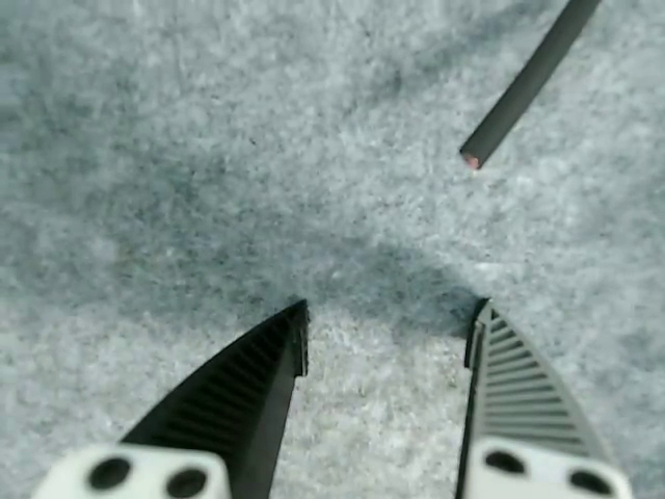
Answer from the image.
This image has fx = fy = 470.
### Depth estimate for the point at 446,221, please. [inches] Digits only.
4.2

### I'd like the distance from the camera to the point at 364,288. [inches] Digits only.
4.5

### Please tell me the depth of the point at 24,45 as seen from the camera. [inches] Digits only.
3.6

